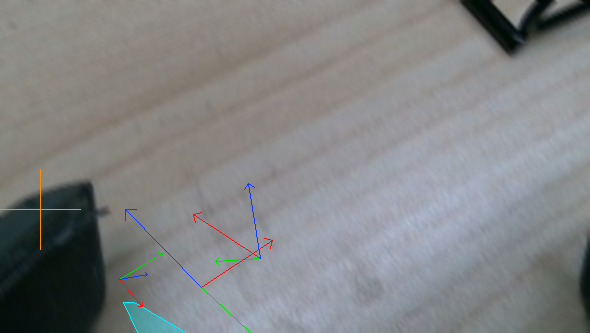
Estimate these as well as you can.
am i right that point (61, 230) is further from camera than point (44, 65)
No.
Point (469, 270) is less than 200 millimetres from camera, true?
Yes.
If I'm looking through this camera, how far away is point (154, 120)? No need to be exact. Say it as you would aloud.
One hundred eighteen millimetres.
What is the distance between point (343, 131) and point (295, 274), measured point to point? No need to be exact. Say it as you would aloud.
Thirty-five millimetres.
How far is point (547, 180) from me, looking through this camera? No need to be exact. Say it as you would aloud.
One hundred ten millimetres.
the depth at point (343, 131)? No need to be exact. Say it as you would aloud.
One hundred sixteen millimetres.
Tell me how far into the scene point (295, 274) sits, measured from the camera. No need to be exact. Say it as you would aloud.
One hundred two millimetres.
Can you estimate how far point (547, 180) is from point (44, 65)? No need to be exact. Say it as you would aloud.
One hundred twenty-three millimetres.
